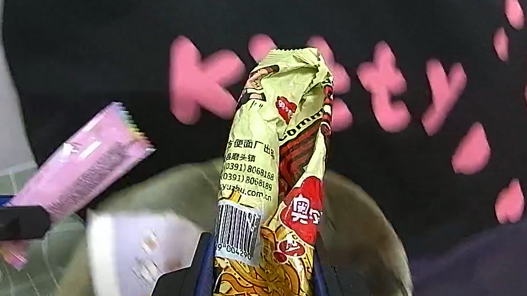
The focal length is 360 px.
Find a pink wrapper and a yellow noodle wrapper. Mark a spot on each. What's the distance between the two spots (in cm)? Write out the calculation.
Pink wrapper: pixel (109, 145), depth ≈ 17.4 cm
Yellow noodle wrapper: pixel (270, 206), depth ≈ 11.1 cm
Offset in the image plane ≈ 8.3 cm
Depth offset = 17.4 - 11.1 = 6.3 cm
Total distance = √(offset in the image plane² + depth offset²) = √(8.3² + 6.3²) = 10.4 cm
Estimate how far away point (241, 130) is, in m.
0.12
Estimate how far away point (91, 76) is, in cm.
27.3
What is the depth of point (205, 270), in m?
0.10
